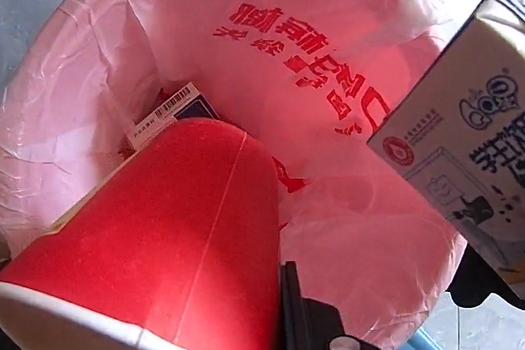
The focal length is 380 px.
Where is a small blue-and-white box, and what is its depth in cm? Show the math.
Location: (170, 110)
Edge pixels: (133, 129), (204, 99)
Apparent size = √((204 - 133)² + (129 - 99)²) = 77 px
Actual size ≈ 7.3 cm
Depth = focal length × actual size / apparent size = 380 × 7.3 / 77 = 36.0 cm
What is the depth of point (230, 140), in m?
0.120
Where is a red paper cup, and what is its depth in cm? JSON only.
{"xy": [158, 254], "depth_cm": 7.7}
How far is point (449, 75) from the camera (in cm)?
7.8
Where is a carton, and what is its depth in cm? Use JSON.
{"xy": [516, 155], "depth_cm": 7.8}
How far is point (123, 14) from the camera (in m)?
0.173
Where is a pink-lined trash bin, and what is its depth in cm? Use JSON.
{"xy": [71, 81], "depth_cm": 17.1}
